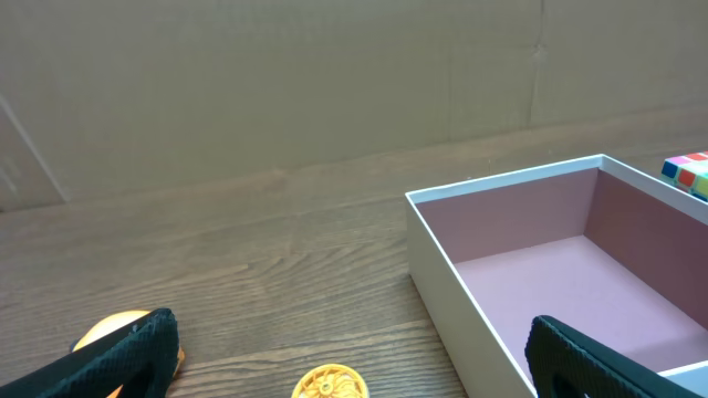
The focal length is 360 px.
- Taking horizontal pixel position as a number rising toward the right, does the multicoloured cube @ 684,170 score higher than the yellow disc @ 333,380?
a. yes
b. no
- a
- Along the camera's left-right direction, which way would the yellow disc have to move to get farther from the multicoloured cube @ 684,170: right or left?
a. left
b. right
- a
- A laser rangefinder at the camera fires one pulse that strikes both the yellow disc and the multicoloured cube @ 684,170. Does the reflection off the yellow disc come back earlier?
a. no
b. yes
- b
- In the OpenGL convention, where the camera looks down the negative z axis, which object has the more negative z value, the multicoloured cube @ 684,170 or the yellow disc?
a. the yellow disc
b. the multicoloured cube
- b
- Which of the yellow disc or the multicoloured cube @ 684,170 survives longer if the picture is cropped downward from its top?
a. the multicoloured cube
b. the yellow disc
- b
